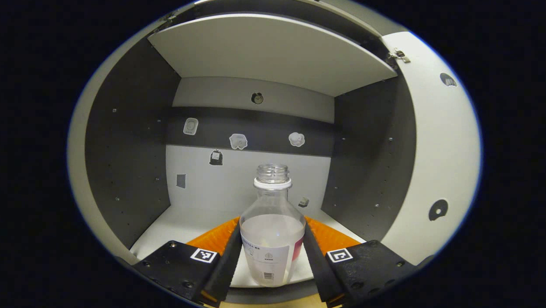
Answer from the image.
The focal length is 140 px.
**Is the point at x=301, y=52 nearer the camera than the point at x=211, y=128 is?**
Yes

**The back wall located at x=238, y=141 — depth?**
0.337 m

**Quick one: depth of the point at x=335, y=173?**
0.368 m

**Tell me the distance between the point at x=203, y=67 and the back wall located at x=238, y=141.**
0.244 m

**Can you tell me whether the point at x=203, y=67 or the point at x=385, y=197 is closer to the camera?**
The point at x=385, y=197

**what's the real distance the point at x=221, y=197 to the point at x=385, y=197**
0.392 m

